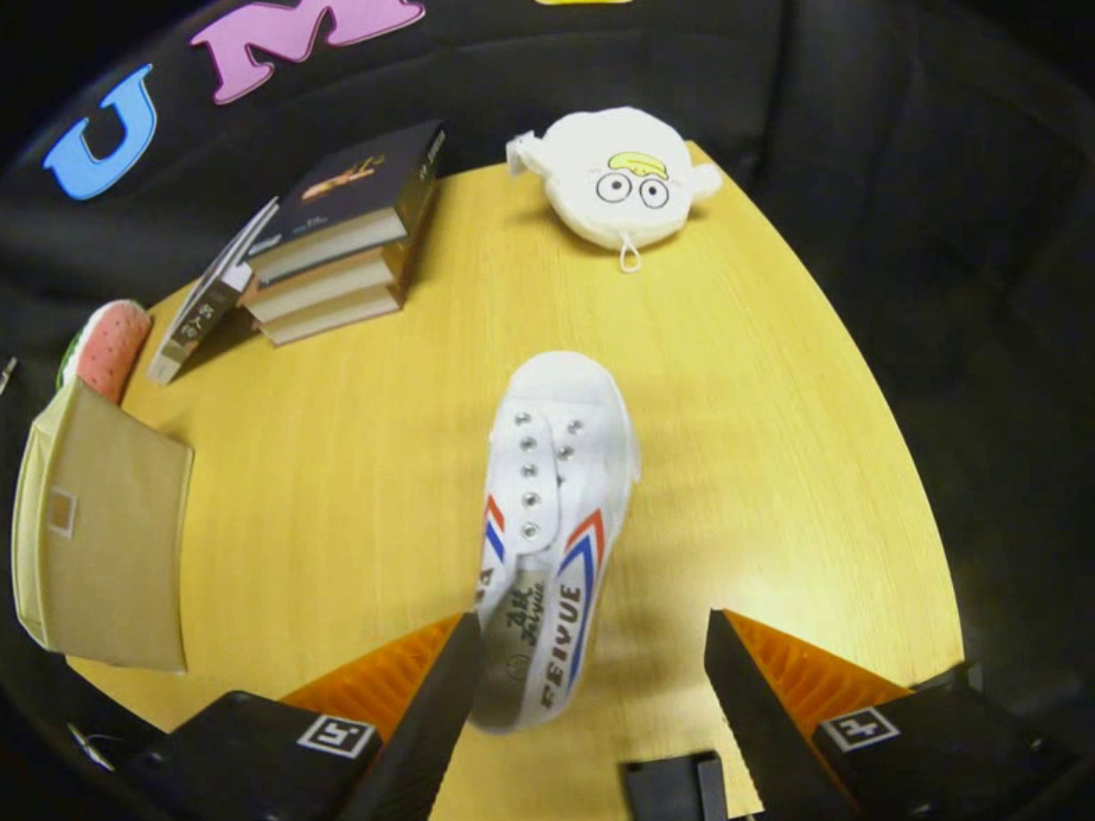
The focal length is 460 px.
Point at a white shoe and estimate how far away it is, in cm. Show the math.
Position in the image: (562, 459)
Edges: (485, 537), (611, 548)
Size in pixels = sqrt((611 - 485)^2 + (548 - 537)^2) = 126 px
Real size ≈ 6.9 cm
Depth = focal length * real size / size in pixels = 460 * 6.9 / 126 = 25.2 cm
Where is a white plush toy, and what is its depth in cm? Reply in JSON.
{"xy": [612, 156], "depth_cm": 31.4}
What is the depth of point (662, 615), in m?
0.25
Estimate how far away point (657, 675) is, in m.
0.24
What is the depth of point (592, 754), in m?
0.22
